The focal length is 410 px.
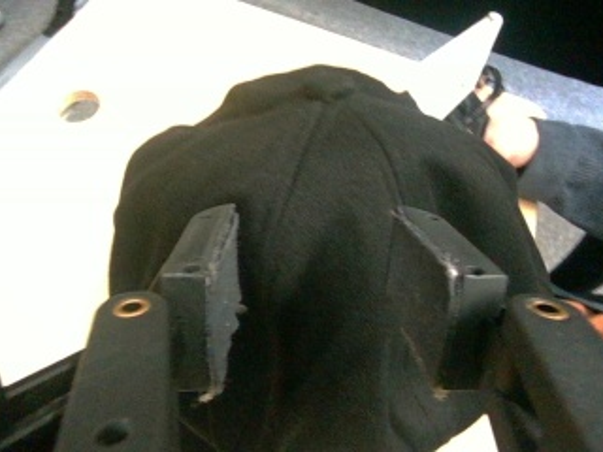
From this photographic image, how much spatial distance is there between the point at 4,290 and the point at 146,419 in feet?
1.268

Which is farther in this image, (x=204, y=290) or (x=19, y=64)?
(x=19, y=64)

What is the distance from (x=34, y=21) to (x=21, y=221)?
124.8 cm

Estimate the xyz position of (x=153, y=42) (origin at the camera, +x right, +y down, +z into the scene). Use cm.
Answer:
(-18.4, -22.9, 49.7)

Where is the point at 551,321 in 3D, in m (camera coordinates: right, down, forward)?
(0.042, 0.016, 0.071)

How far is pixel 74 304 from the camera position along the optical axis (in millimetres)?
349

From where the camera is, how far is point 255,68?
497 mm

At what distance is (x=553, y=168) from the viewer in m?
0.424

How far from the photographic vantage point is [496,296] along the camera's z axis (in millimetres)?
77

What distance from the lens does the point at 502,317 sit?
0.077 meters

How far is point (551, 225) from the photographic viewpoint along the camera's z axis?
3.799 feet

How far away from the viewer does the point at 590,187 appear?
0.431 meters

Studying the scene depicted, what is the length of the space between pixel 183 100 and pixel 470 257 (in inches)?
17.41

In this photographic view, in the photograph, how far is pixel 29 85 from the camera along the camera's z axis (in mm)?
446

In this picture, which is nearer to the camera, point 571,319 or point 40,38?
point 571,319

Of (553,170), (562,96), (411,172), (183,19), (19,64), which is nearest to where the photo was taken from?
(411,172)

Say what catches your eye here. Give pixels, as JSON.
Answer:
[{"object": "cap", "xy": [321, 177]}]

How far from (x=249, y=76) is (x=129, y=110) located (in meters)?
0.147
